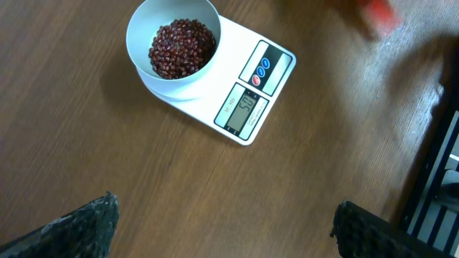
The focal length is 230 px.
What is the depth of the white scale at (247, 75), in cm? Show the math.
True size ≈ 15.2 cm
Edges: (197, 119), (247, 29)
Apparent size = √((247 - 197)² + (119 - 29)²) = 103 px
Distance = focal length · true size / apparent size = 230 · 15.2 / 103 = 33.9 cm
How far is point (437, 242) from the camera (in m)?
0.293
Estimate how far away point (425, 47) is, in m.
0.344
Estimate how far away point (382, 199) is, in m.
0.320
